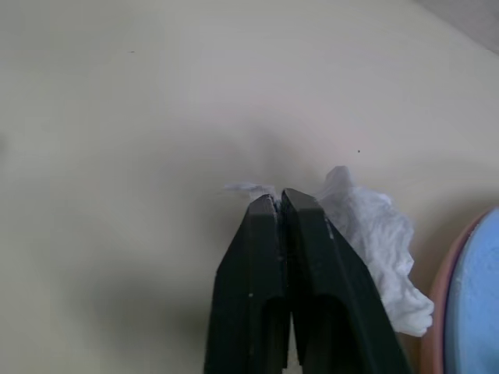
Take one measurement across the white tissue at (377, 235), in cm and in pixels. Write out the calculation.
Physical span ≈ 5.8 cm
Edge pixels: (336, 168), (431, 323)
Span in pixels = √((431 − 336)² + (323 − 168)²) = 182 px
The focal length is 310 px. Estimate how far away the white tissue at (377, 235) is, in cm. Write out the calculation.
Distance = focal length × physical span / span in pixels = 310 × 5.8 / 182 = 9.9 cm
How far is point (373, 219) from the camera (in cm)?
9.7
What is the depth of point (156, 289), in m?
0.09
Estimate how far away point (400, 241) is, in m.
0.10
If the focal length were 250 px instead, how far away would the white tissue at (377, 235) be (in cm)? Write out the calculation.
Distance = focal length × physical span / span in pixels = 250 × 5.8 / 182 = 8.0 cm
